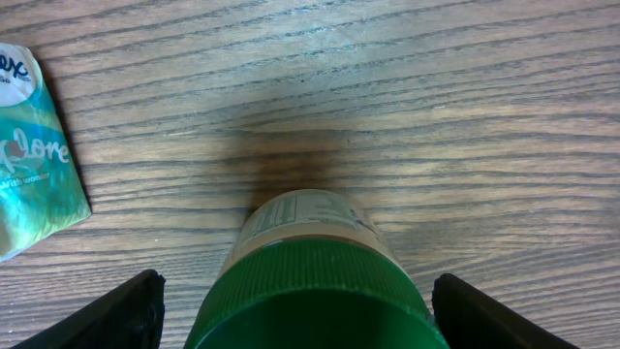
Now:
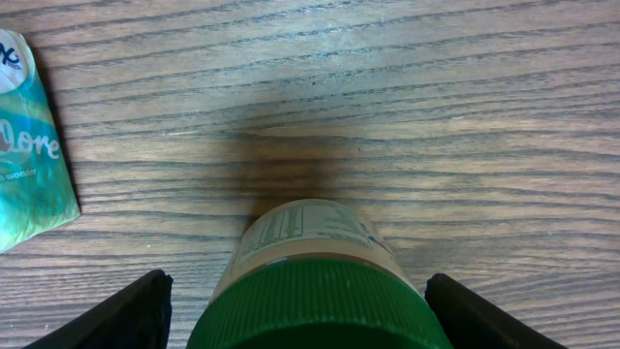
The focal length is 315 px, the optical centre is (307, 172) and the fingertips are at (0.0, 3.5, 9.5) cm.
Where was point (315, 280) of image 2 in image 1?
[304, 256]
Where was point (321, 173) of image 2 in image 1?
[313, 164]
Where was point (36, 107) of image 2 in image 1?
[45, 115]
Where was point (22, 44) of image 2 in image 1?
[29, 57]
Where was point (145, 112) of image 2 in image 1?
[147, 116]
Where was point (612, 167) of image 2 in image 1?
[588, 146]
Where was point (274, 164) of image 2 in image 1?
[269, 158]
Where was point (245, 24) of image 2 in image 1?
[235, 28]
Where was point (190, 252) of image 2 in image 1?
[195, 244]
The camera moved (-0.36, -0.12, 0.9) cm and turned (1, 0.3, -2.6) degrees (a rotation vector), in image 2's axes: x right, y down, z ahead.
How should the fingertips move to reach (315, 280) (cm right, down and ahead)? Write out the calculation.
Same point in image 1: (304, 256)
Lens distortion: small
Corrected for the turn = (304, 256) rotated by (-1, -0.3, 2.6) degrees = (298, 262)
Shift in y = 262 - 280 = -18 px
Pixels from centre = 262 - 172 = 90 px
Depth = (focal length · move down - pixels from centre · move ahead) / shift = (315 · (-0.12) - 90 · 0.9) / (-18) = (-37.8 - 81) / (-18) = -118.8 / (-18) = 6.6 cm
Right of the camera = (x - centre x) · depth / focal length = (315 - 307) · 6.6 / 315 = 0.2 cm
Down from the camera = (y - centre y) · depth / focal length = (280 - 172) · 6.6 / 315 = 2.3 cm
From the fingertips = (right, down, depth) - fingertips = (0.2, 2.3, 6.6) - (0.0, 3.5, 9.5) = (0.2, -1.2, -2.9) cm
Between the fingers? no
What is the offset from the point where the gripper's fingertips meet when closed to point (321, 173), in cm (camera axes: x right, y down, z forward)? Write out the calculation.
Same point in image 1: (313, 164)
Lens distortion: small
Corrected for the turn = (313, 164) rotated by (-1, -0.3, 2.6) degrees = (312, 170)
Shift in x = 312 - 321 = -9 px, too small to triangulate
Depth by eye ≈ 13.4 cm
Right of the camera = (x - centre x) · depth / focal length = (321 - 307) · 13.4 / 315 = 0.6 cm
Down from the camera = (y - centre y) · depth / focal length = (173 - 172) · 13.4 / 315 = 0.0 cm
From the fingertips = (right, down, depth) - fingertips = (0.6, 0.0, 13.4) - (0.0, 3.5, 9.5) = (0.6, -3.5, 3.9) cm
Between the fingers? no
